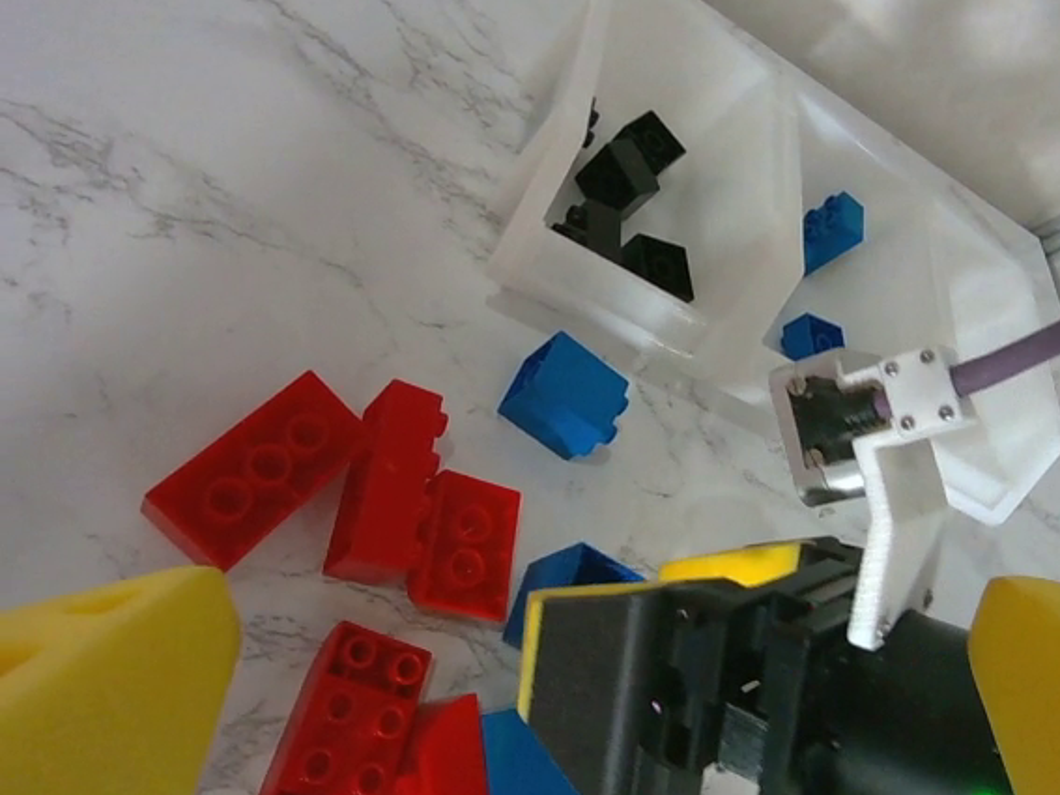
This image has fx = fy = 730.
Operator: Suppose the image is a map with north at the bottom. Is the red lego at (230, 496) north of the blue brick at (808, 337)?
[1] no
[2] yes
Robot: [2]
Operator: If the gripper were lined up over the blue lego at (567, 399) but meant to reach the red lego at (230, 496), which way should it shift in the image, left or right?
[1] left
[2] right
Robot: [1]
Operator: For the blue brick at (808, 337) to come early in a sideways sweep across the picture, which side should the sweep start on, right or left?
[1] left
[2] right
Robot: [2]
Operator: To put the blue brick at (808, 337) dead centre, is aiming the camera a bit more to the right the correct fix?
[1] no
[2] yes
Robot: [2]
Operator: If the blue lego at (567, 399) were pushed toward the left edge of the photo, would it get horizontally farther from the red lego at (230, 496)?
[1] no
[2] yes
Robot: [1]
Operator: After applying np.flipud to the image, which would appear higher, the red lego at (230, 496) or the blue brick at (808, 337)?
[1] the red lego
[2] the blue brick
Robot: [1]
